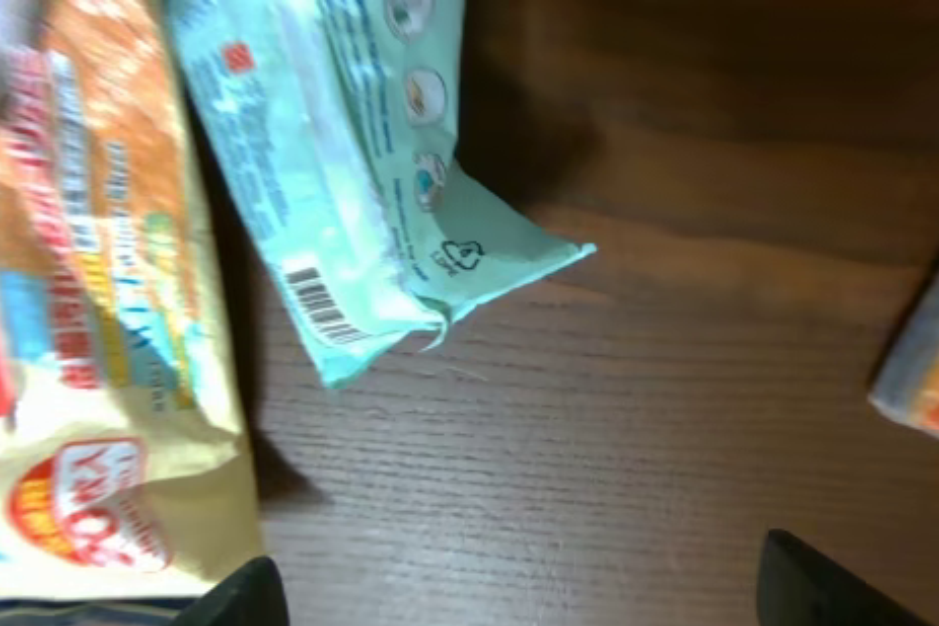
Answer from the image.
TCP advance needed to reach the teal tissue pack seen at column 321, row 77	7.9 centimeters
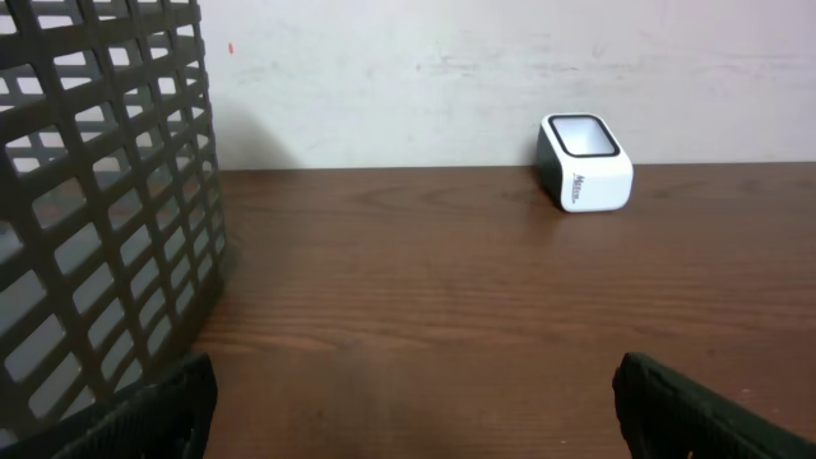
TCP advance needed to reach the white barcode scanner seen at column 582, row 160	39.8 centimeters
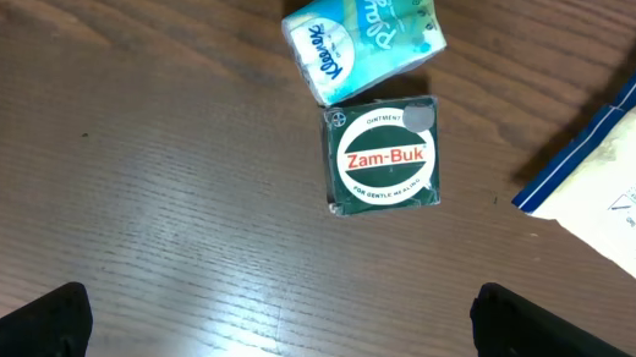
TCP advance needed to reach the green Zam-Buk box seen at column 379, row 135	13.7 centimeters
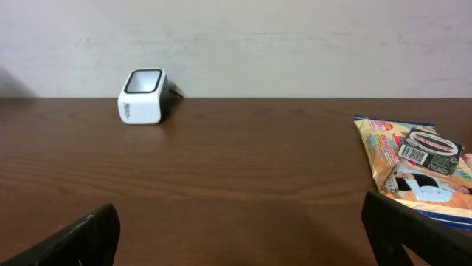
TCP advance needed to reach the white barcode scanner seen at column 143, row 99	39.5 centimeters
